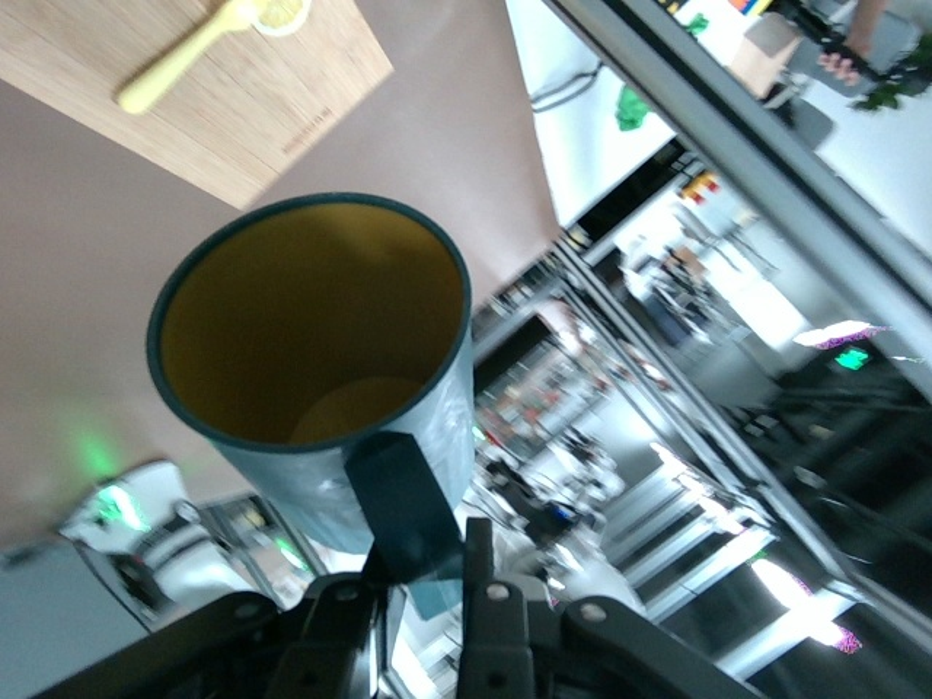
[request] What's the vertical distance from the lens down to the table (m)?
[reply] It's 0.441 metres up.
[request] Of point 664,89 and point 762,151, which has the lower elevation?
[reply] Point 664,89 is lower.
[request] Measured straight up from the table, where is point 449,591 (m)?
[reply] Its height is 0.453 metres.
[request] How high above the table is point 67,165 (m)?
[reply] Its height is 0.000 metres.
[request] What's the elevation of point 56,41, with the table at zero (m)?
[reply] It's 0.016 metres up.
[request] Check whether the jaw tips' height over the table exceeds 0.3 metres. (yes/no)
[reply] yes
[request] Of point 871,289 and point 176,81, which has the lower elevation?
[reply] Point 176,81 is lower.
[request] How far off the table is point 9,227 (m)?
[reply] It's 0.000 metres up.
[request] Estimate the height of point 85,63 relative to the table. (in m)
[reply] Its height is 0.015 metres.
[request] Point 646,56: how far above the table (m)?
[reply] Its height is 0.274 metres.
